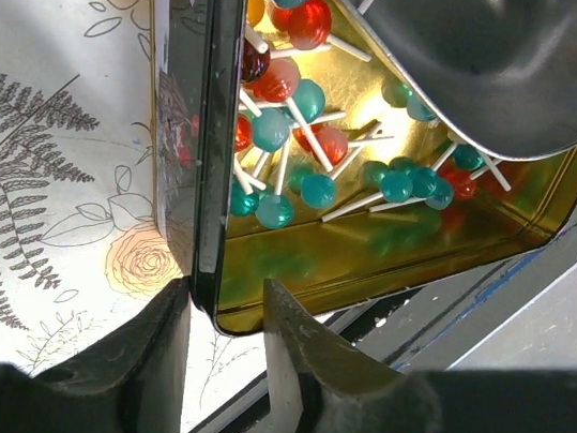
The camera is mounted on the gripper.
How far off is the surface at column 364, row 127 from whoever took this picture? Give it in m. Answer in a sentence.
Relative to the camera, the surface at column 364, row 127 sits at a depth of 0.194 m.

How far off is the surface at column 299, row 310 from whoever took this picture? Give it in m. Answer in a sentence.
Relative to the camera, the surface at column 299, row 310 sits at a depth of 0.112 m.

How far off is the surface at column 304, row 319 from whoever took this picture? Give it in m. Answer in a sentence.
Relative to the camera, the surface at column 304, row 319 sits at a depth of 0.105 m.

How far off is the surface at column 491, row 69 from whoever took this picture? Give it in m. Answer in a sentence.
Relative to the camera, the surface at column 491, row 69 sits at a depth of 0.181 m.

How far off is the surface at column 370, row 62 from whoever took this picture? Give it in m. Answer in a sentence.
Relative to the camera, the surface at column 370, row 62 sits at a depth of 0.177 m.

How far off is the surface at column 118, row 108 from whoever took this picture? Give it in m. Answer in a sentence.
Relative to the camera, the surface at column 118, row 108 sits at a depth of 0.141 m.

